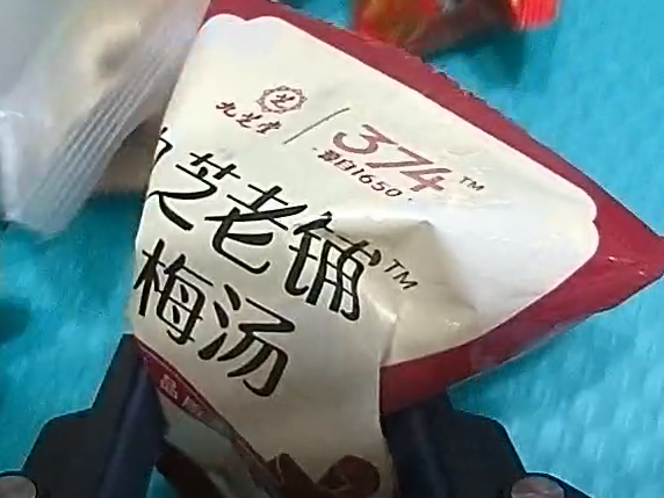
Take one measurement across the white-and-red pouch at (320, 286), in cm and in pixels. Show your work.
Physical size ≈ 7.9 cm
Opposite edges: (170, 479), (469, 95)
Size in pixels = √((469 − 170)² + (479 − 95)²) = 487 px
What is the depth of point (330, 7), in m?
0.20
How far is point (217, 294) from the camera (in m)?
0.10
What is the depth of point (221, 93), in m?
0.12
